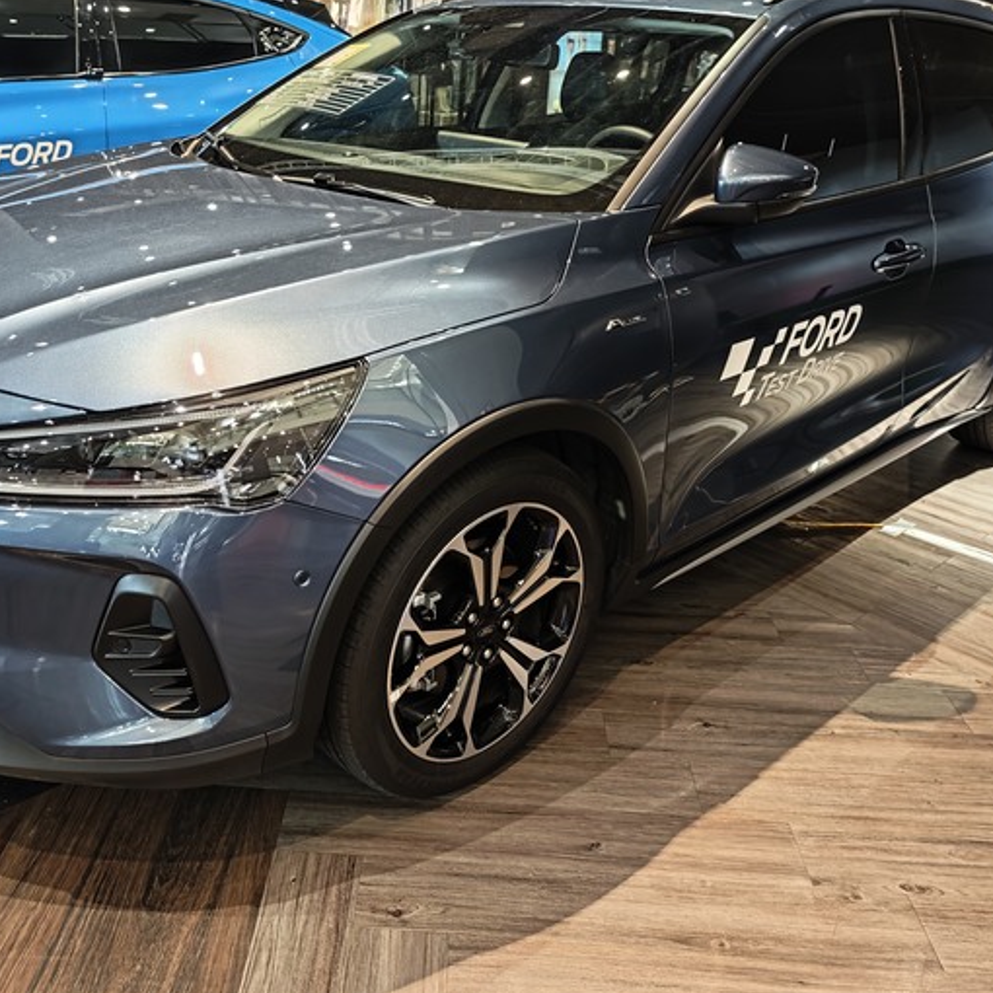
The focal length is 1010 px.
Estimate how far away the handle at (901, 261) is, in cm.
226.7
